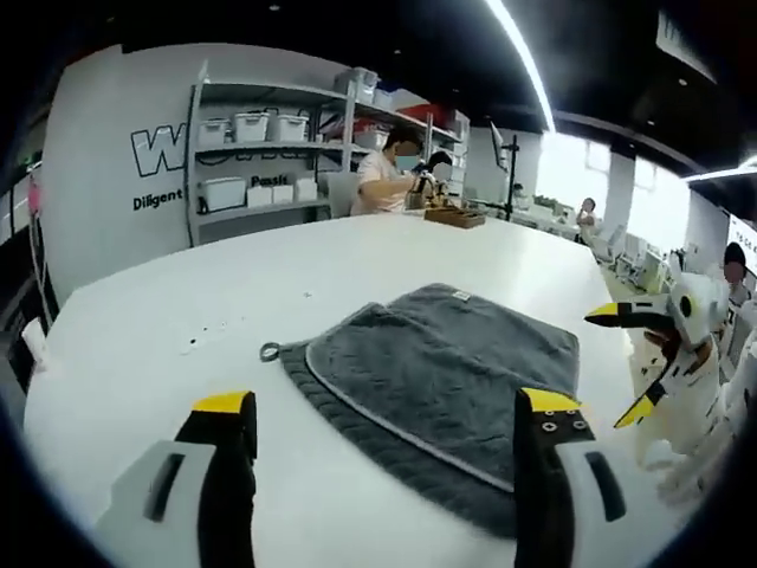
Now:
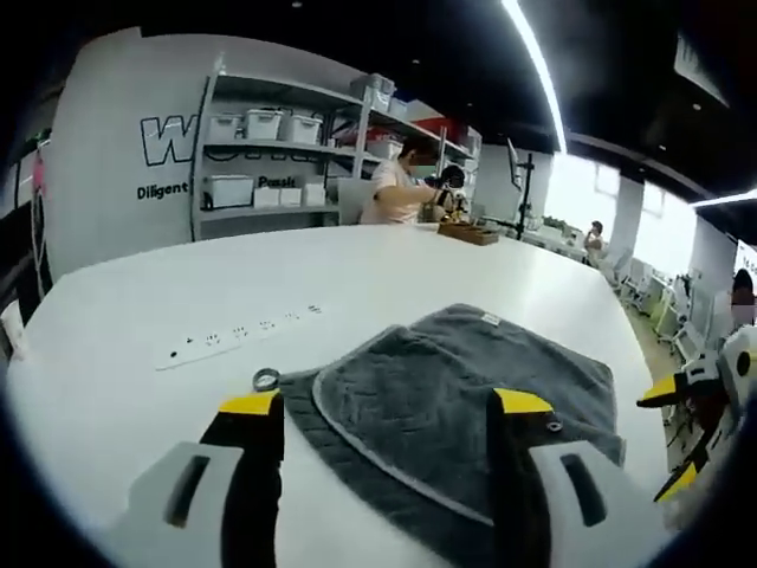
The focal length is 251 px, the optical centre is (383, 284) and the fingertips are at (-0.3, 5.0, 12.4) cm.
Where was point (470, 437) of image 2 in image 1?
[429, 388]
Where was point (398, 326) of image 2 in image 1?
[374, 303]
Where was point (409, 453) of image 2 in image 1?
[376, 397]
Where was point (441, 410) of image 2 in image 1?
[405, 366]
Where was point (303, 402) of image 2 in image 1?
[298, 364]
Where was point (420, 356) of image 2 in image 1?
[393, 327]
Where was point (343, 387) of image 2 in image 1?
[330, 352]
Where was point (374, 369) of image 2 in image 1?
[354, 337]
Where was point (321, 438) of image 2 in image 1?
[311, 389]
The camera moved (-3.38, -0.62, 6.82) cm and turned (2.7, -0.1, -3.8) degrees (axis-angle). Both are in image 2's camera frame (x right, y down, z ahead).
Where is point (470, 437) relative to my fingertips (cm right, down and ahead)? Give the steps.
Match in image 1: (429, 388)
Lens distortion: too large to triangulate
Estimated depth ≈ 17.7 cm
Right of the camera ≈ 7.5 cm
Down from the camera ≈ 13.2 cm
Offset = (right, down, depth) - fingertips = (7.5, 13.2, 17.7) - (-0.3, 5.0, 12.4) = (7.8, 8.2, 5.3) cm
If I closed now, would that point be between the fingertips? no
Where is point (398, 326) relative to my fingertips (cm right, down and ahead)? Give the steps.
Match in image 1: (374, 303)
Lens distortion: small
Corrected for the turn = (374, 303) rotated by (-2.7, 0.1, 3.8) degrees = (373, 314)
Disparity in x = 373 - 398 = -25 px
Pixels from centre = 373 - 383 = -10 px
Depth = (focal length × move right - pixels from centre × move ahead) / disparity = (251 × (-3.38) - (-10) × 6.82) / (-25) = (-848.38 - (-68.2)) / (-25) = -780.18 / (-25) = 31.2 cm
Right of the camera = (x - centre x) × depth / focal length = (398 - 383) × 31.2 / 251 = 1.9 cm
Down from the camera = (y - centre y) × depth / focal length = (326 - 284) × 31.2 / 251 = 5.2 cm
Offset = (right, down, depth) - fingertips = (1.9, 5.2, 31.2) - (-0.3, 5.0, 12.4) = (2.2, 0.2, 18.8) cm
If I closed now, would that point be between the fingertips? no
